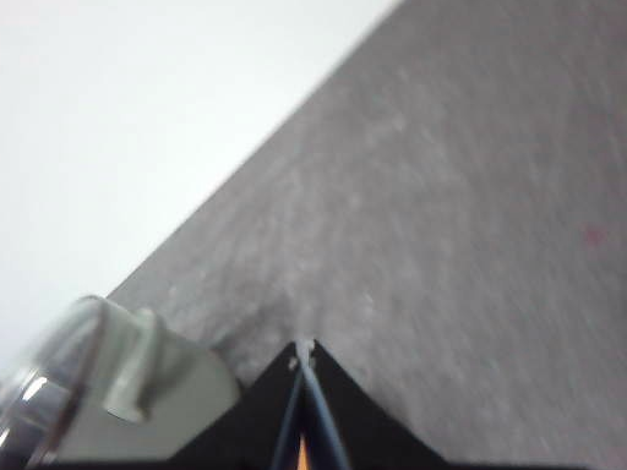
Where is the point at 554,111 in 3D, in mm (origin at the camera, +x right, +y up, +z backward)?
(155, 79, -362)

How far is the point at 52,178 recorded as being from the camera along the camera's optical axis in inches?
34.72

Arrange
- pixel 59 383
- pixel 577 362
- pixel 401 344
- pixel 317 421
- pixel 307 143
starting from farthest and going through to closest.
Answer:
pixel 307 143, pixel 59 383, pixel 401 344, pixel 577 362, pixel 317 421

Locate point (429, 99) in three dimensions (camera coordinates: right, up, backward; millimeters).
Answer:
(105, 122, -505)

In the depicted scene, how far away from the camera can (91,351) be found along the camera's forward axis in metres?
0.345

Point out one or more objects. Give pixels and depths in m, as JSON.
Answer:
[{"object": "pot", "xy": [87, 386], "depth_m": 0.328}]

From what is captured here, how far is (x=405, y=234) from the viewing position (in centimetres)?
41.1

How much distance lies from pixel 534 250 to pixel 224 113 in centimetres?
60.1

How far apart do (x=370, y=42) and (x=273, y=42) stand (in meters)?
0.133

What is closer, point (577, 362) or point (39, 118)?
point (577, 362)

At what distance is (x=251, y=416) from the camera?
3.57 inches

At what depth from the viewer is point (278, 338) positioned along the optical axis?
1.526ft

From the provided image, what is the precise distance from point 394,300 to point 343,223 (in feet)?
0.448

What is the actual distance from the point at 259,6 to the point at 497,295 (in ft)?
1.833

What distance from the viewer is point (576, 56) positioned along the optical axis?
0.378m

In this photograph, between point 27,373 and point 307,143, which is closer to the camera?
point 27,373

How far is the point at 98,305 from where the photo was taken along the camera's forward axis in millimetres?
415

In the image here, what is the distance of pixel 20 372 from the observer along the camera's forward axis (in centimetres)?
48.6
